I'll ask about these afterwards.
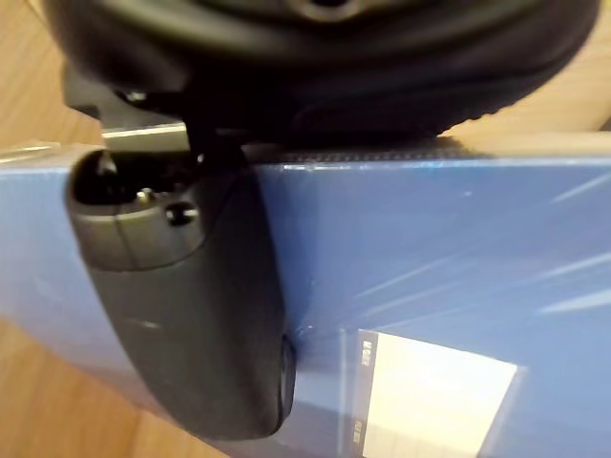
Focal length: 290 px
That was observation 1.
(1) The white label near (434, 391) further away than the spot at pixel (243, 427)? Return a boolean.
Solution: true
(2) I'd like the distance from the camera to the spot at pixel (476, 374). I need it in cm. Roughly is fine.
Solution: 9 cm
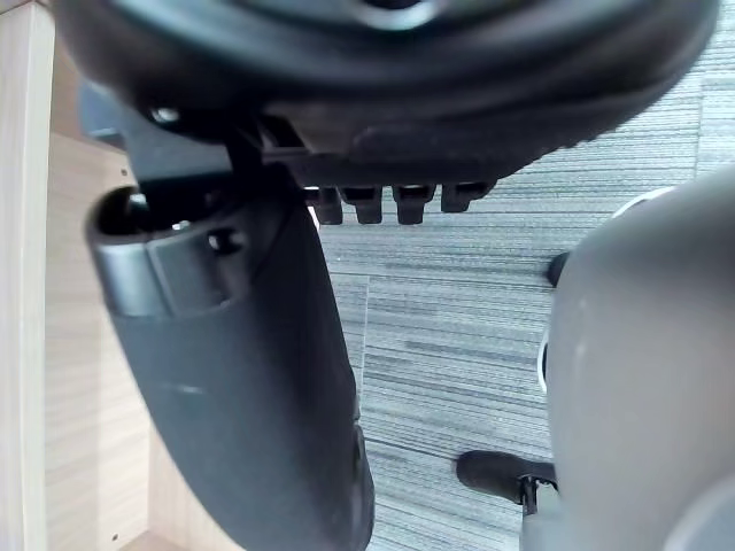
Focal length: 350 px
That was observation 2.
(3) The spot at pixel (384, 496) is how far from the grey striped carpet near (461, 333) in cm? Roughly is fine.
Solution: 35 cm
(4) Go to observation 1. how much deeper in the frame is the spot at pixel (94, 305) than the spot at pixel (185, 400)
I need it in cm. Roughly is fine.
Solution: 5 cm
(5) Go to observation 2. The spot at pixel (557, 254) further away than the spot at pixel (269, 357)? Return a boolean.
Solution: true
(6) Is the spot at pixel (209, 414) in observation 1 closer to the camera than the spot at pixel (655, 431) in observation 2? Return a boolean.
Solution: true
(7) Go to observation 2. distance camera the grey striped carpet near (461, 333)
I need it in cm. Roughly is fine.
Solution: 60 cm
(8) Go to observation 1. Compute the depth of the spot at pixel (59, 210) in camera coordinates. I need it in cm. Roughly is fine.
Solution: 9 cm
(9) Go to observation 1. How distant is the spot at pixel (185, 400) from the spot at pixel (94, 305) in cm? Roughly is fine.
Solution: 8 cm
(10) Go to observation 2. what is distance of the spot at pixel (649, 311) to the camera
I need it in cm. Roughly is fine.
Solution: 11 cm
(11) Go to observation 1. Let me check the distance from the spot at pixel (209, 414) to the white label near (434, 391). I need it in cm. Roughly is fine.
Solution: 7 cm
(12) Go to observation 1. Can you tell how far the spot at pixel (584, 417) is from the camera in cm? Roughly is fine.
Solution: 9 cm
